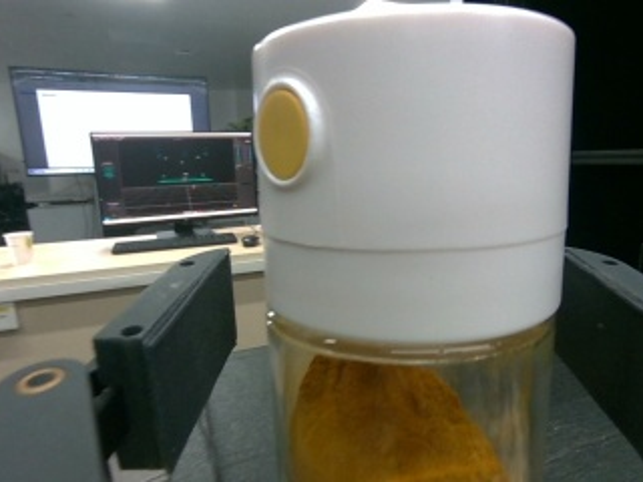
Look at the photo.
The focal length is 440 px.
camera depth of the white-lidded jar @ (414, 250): 7.4 centimeters.
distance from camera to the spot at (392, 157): 7.2 centimeters.
